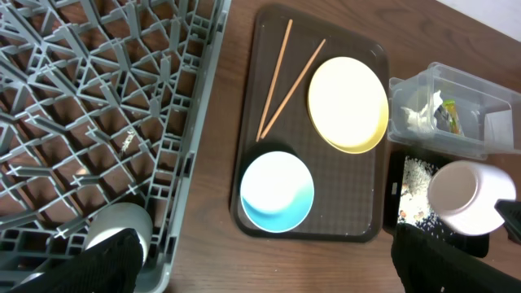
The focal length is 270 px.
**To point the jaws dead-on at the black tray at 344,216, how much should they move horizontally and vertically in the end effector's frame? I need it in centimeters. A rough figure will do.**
The alignment correction needed for the black tray at 344,216 in the tool frame is 15 centimeters to the right and 26 centimeters down.

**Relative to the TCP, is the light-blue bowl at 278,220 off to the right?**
Yes.

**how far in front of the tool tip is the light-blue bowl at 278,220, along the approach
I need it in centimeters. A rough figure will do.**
The axial distance from the jaws to the light-blue bowl at 278,220 is 26 centimeters.

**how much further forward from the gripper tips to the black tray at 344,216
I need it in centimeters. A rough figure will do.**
Ignoring sideways offset, the black tray at 344,216 is ahead of the fingertips along the gripper's axis by 32 centimeters.

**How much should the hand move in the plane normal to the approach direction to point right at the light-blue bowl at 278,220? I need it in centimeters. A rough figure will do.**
The in-plane displacement from the gripper axis to the light-blue bowl at 278,220 amounts to 2 centimeters to the right and 22 centimeters down.

